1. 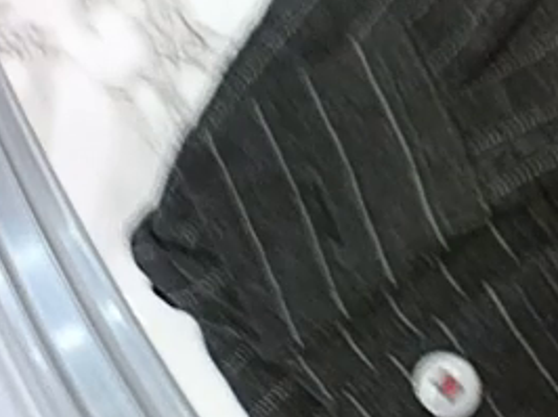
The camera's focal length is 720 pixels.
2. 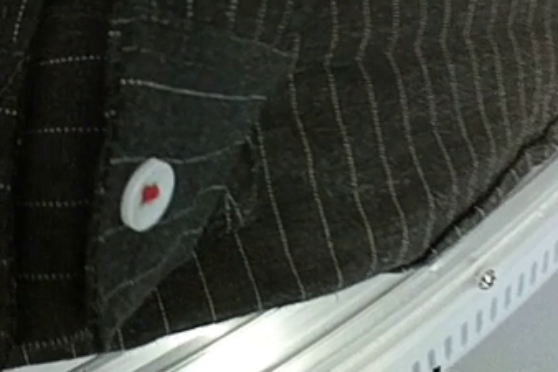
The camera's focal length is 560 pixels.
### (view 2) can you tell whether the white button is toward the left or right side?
left

